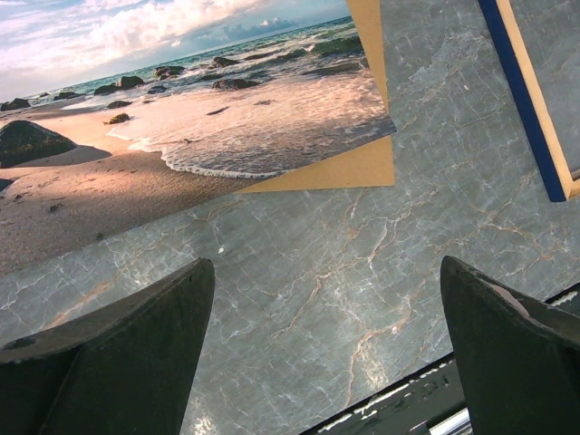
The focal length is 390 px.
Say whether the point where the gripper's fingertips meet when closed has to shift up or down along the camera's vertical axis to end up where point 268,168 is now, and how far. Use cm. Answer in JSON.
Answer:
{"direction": "up", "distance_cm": 5.7}

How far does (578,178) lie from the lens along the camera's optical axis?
14.19 inches

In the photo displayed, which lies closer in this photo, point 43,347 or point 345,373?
point 43,347

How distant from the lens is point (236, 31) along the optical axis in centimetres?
31.3

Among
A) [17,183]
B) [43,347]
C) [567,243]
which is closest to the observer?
[43,347]

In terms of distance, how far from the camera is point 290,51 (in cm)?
32.0

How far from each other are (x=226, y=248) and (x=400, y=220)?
0.149 metres

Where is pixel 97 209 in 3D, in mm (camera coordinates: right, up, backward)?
(-133, 5, -288)

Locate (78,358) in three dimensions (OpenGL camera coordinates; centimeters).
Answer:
(-3.7, -2.5, -7.3)

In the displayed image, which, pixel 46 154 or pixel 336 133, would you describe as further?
pixel 336 133

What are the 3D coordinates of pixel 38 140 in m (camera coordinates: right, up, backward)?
(-0.170, 0.053, -0.284)

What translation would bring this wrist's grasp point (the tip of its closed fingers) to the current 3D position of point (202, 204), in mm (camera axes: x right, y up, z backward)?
(-79, 29, -157)

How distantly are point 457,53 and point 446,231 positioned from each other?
170mm

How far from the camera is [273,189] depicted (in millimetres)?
312

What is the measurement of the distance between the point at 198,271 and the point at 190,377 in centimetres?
3.3

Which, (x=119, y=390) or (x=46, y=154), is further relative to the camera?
(x=46, y=154)

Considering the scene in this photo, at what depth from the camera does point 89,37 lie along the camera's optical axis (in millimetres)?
293

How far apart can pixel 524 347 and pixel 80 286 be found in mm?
287

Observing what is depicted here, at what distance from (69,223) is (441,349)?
31.4 cm

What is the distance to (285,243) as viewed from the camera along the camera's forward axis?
0.317 m

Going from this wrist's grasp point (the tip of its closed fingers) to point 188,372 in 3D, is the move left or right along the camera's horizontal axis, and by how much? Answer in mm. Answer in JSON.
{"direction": "left", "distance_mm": 45}

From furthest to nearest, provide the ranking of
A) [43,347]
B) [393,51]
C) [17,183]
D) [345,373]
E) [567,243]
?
[567,243]
[393,51]
[345,373]
[17,183]
[43,347]

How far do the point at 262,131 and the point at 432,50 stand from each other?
18.0 centimetres

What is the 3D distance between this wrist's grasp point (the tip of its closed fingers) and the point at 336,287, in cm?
18.1

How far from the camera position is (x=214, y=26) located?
0.310m

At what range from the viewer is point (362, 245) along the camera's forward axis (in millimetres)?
329

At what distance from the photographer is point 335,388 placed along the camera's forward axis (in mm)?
319
